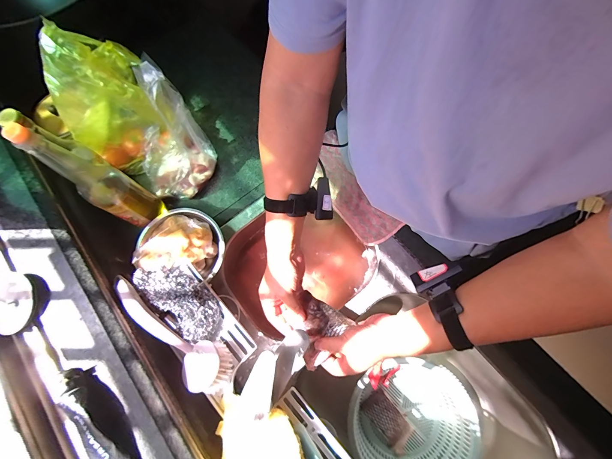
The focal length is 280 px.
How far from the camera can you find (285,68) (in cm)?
33.0

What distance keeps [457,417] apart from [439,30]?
71.8 cm

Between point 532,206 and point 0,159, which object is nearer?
point 532,206

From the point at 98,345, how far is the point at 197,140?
0.396 m

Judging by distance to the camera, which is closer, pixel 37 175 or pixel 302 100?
pixel 302 100

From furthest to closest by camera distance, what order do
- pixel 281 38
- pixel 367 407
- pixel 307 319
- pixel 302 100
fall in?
pixel 367 407 → pixel 307 319 → pixel 302 100 → pixel 281 38

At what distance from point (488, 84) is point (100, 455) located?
56.6 centimetres

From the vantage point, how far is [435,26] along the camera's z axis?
21.4cm

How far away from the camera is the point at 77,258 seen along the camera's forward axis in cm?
42.8

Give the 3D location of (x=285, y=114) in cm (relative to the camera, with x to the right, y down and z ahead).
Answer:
(-2.6, -14.8, 35.6)

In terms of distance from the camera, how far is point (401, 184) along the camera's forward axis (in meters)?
0.358

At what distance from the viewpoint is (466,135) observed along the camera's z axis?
10.01 inches

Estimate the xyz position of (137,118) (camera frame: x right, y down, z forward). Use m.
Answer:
(-0.370, -0.244, 0.606)

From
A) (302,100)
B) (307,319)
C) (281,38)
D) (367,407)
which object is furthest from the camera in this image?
(367,407)

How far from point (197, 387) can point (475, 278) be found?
409 millimetres

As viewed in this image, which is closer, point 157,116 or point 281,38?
point 281,38

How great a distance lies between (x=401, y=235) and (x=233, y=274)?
1.251ft

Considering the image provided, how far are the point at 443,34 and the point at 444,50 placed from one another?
11 mm

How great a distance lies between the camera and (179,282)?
451mm

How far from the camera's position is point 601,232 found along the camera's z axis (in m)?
0.261

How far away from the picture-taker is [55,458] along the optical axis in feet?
1.183

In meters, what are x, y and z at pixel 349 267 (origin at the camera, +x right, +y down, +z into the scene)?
(0.105, 0.092, 0.670)

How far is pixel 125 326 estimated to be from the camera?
0.407 meters
